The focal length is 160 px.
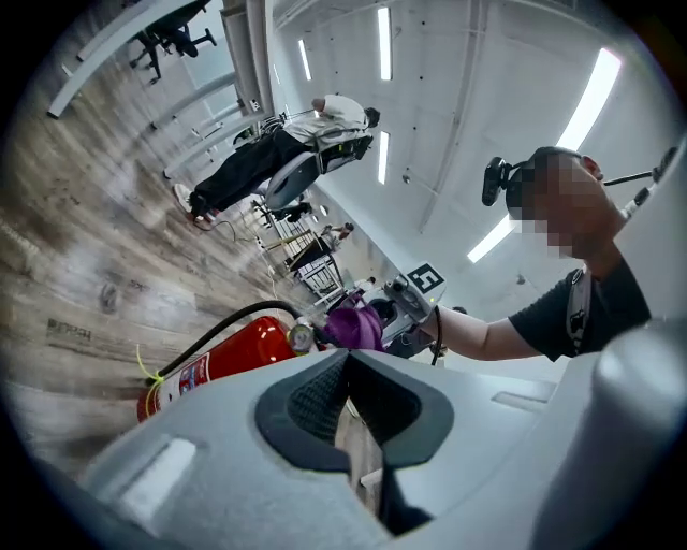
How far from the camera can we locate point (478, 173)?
6.346 feet

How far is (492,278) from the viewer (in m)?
2.525

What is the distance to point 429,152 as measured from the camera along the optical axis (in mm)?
2520

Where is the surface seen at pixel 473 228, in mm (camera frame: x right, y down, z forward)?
(2369, -782, 2533)

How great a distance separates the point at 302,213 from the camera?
3.496 metres

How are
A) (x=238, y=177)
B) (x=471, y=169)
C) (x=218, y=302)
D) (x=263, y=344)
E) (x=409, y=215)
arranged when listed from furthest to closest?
(x=409, y=215) > (x=471, y=169) > (x=238, y=177) > (x=218, y=302) > (x=263, y=344)

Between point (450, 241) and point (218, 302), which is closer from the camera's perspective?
point (218, 302)

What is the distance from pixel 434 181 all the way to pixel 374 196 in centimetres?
205.4

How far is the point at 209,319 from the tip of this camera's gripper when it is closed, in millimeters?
716

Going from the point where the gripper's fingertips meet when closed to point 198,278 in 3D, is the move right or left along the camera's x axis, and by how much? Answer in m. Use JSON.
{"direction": "left", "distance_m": 0.673}

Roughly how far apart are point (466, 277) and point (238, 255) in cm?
415.2

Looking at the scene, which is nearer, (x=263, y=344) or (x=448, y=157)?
(x=263, y=344)

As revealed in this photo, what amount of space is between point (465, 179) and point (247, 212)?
3.649 meters

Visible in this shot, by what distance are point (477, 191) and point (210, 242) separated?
11.391 ft

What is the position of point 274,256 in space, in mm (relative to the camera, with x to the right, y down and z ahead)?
(-1141, -223, 2446)

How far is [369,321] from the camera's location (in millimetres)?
187

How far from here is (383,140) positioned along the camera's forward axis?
2494 millimetres

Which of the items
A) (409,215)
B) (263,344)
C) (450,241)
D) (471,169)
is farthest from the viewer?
(409,215)

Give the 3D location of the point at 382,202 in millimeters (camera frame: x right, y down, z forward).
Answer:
(1048, -1970, 4472)

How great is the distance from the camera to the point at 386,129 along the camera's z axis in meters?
3.082

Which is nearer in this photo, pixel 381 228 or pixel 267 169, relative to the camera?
pixel 267 169

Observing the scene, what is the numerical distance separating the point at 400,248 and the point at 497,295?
2.404 m

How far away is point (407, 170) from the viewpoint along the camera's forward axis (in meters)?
3.327

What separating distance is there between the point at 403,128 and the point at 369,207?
233.6 cm

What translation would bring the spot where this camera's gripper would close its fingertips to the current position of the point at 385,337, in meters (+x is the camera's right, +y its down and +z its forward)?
(0.052, 0.049, 0.123)

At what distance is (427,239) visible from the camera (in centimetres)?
393.6

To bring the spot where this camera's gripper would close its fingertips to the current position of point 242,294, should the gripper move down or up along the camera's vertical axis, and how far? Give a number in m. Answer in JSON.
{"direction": "down", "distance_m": 0.099}
